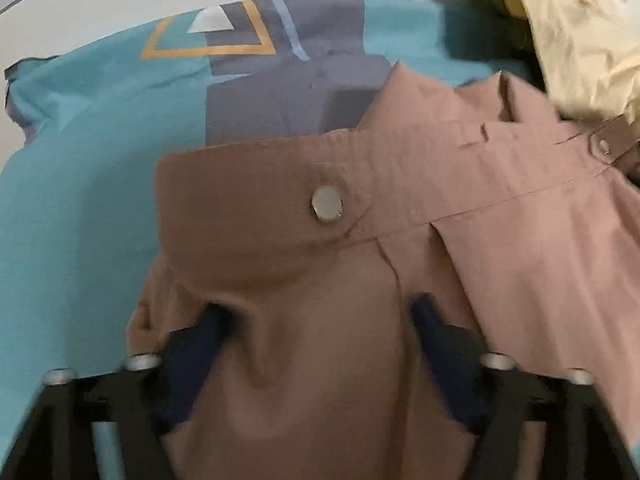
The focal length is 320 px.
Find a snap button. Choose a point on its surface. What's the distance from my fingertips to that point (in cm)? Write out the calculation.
Where the fingertips would meet: pixel (315, 307), depth ~ 13.1 cm
Snap button: pixel (326, 202), depth ~ 11.1 cm
Forward = object depth - fingertip depth = 11.1 - 13.1 = -2.0 cm
Right of the fingertips ~ 0.4 cm
Down from the fingertips ~ -4.3 cm
Distance = sqrt(forward**2 + right**2 + down**2) = sqrt((-2.0)**2 + 0.4**2 + (-4.3)**2) = 4.8 cm
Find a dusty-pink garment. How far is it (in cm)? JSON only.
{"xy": [496, 207], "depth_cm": 12.8}
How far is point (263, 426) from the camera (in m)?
0.09
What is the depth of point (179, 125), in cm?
22.2
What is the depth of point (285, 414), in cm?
8.8
